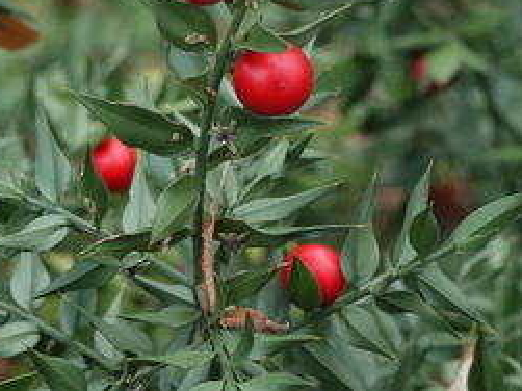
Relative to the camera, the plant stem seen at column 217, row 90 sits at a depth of 11 inches.
